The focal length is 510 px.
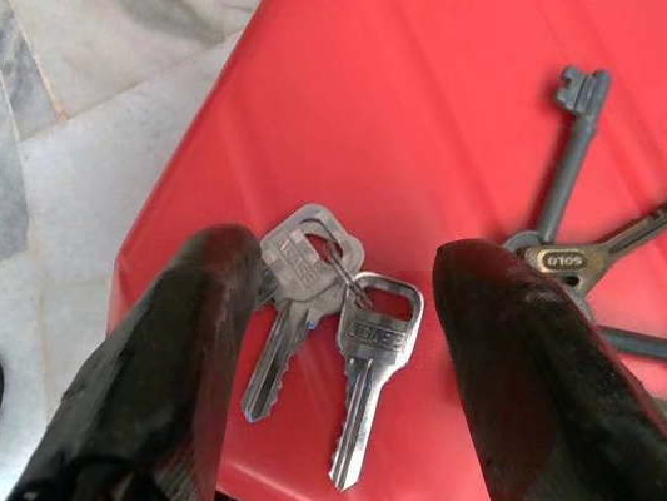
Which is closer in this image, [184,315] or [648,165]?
[184,315]

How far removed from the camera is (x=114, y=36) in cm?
60.4

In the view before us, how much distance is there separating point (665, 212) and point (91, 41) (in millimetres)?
659

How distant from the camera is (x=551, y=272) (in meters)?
0.13

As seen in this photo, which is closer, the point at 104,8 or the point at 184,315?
the point at 184,315

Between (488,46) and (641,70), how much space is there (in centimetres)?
4.4

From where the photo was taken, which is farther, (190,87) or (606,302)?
(190,87)

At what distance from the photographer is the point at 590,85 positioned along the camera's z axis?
135 mm

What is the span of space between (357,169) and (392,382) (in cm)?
5.2

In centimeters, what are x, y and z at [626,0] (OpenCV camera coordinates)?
(8.5, -7.3, 14.4)

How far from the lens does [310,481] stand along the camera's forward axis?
0.11 metres

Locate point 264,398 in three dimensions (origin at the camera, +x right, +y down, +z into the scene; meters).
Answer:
(-0.015, 0.033, 0.114)

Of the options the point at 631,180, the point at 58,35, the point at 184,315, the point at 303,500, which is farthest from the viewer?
the point at 58,35

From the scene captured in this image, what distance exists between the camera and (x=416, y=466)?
0.11 meters

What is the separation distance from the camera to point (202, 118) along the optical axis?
0.13 m

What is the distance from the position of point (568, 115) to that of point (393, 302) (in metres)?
0.07

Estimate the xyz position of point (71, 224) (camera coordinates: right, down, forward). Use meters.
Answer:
(-0.296, -0.029, 0.557)

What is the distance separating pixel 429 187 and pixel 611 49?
69 mm

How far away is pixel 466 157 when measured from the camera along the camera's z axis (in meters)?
0.13

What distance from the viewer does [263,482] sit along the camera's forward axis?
11.1 centimetres

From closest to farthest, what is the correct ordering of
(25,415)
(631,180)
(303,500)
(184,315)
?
(184,315)
(303,500)
(631,180)
(25,415)

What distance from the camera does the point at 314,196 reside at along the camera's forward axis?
124 millimetres
